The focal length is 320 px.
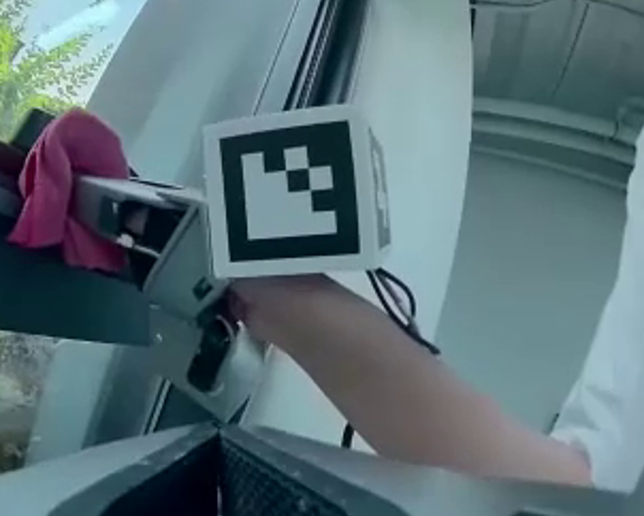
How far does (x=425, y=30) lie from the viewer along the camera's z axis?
0.600m

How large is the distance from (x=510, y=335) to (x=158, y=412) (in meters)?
1.954

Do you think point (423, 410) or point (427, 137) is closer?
point (423, 410)

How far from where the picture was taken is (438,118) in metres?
0.543

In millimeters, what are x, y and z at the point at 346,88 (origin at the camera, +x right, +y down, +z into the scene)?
(59, -314, 583)

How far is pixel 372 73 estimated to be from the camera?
23.51 inches

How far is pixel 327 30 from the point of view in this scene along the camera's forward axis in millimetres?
564

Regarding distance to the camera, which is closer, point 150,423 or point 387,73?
point 150,423

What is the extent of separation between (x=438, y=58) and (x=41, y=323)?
72.7cm

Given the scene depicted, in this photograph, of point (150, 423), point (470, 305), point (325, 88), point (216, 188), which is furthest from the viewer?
point (470, 305)

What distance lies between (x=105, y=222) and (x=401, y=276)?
1.358ft

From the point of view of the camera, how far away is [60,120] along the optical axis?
133mm

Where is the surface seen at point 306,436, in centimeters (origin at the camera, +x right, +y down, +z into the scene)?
(-1.2, 25.9, 44.2)

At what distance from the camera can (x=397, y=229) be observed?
1.664 ft

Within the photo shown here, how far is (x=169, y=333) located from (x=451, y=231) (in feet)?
1.429

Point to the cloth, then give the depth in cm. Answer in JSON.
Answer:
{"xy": [54, 184], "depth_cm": 13.5}

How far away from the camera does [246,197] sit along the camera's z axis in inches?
4.80

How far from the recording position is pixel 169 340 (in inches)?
6.23
